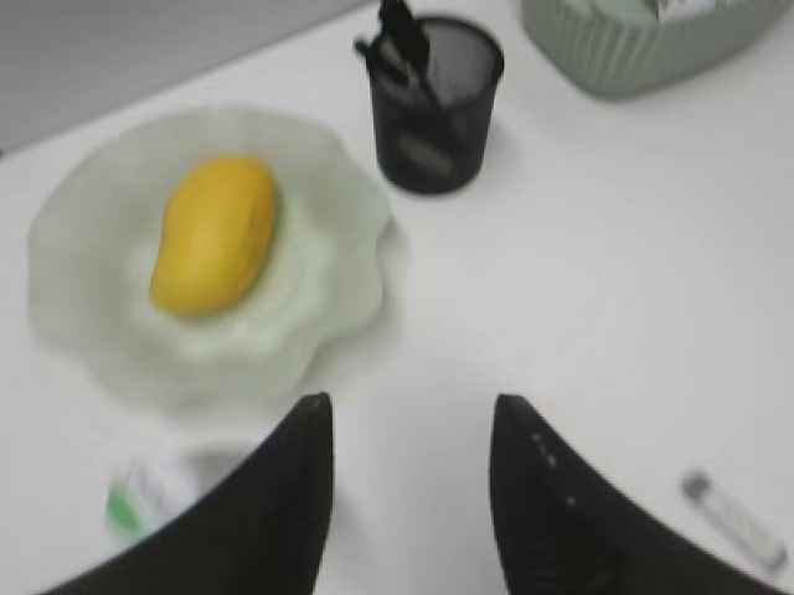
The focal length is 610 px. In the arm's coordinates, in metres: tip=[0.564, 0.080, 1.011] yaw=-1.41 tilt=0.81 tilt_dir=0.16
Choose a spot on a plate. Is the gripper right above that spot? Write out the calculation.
Plate: pixel (73, 247)
Where the gripper would land: (403, 529)
Error right in the picture ≈ -0.199 m
Error up in the picture ≈ 0.155 m
Picture right, in the arm's axes = (cos(yaw), sin(yaw)) = (cos(-1.41), sin(-1.41)) = (0.160, -0.987)
Picture up, in the arm's axes = (-sin(yaw), cos(yaw)) = (0.987, 0.160)
Move = error right · picture right + error up · picture up = -0.199 · (0.160, -0.987) + 0.155 · (0.987, 0.160) = (0.121, 0.221) m
Goal = tip + move = (0.564, 0.080) + (0.121, 0.221) = (0.685, 0.301) m
Distance to move = √(0.121² + 0.221²) = 0.252 m
Lined up (within 0.02 m)? 0.252 ≥ 0.02, so no
